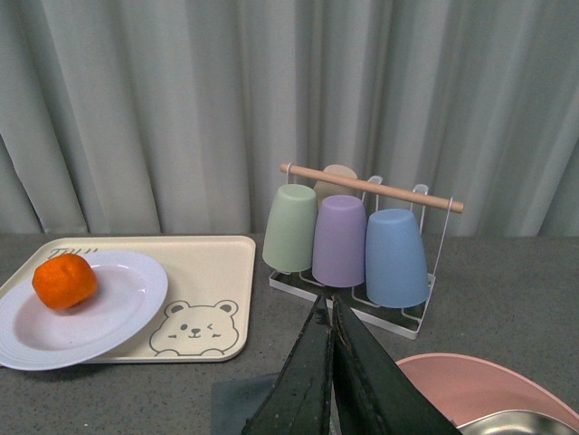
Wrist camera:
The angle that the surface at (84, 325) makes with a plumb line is 89°.
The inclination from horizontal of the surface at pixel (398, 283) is 72°.
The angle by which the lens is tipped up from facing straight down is 61°.
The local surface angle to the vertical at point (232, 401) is 78°.
